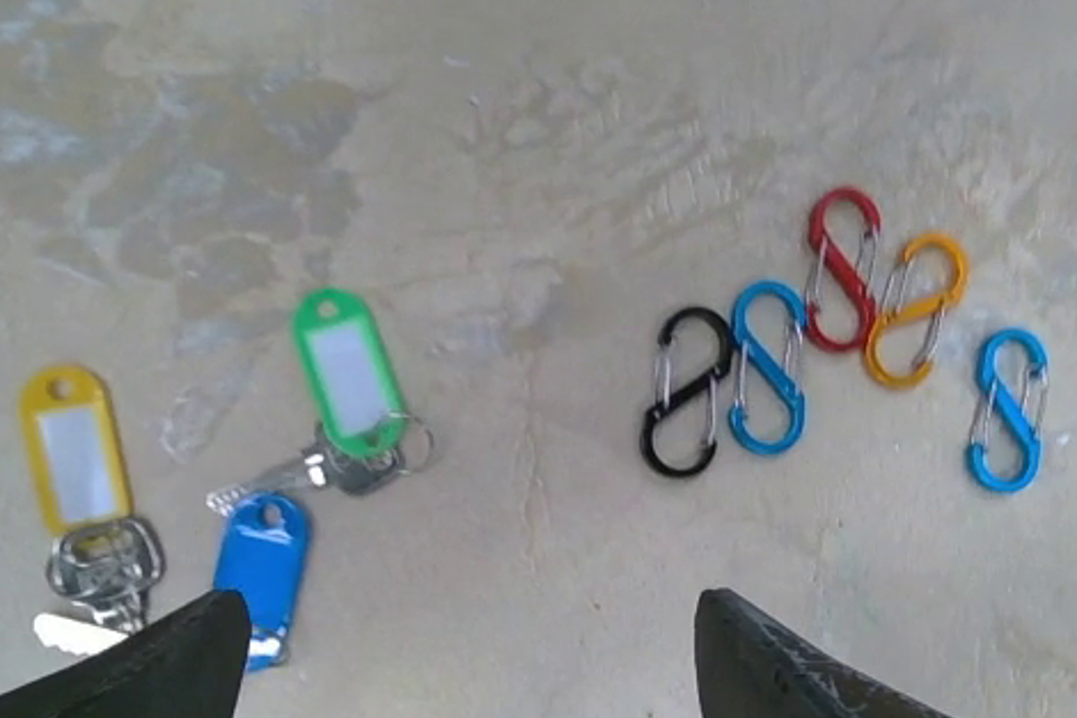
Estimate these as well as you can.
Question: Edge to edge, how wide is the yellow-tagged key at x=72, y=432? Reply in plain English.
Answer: I'd put it at 0.023 m.

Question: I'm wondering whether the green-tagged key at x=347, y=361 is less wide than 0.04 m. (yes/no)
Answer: yes

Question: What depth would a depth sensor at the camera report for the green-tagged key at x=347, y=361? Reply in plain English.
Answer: I'd estimate 0.248 m.

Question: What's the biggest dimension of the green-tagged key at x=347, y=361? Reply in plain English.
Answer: close to 0.049 m

